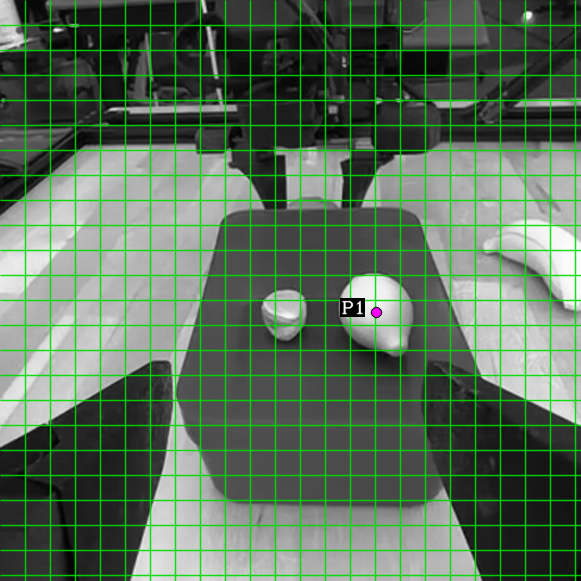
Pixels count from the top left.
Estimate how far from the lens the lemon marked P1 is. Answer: In camera coordinates, the lemon marked P1 has a depth of 0.303 m.
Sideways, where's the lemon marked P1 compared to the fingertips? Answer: The off-center distance of the lemon marked P1 from the gripper centerline is 0.061 m right.
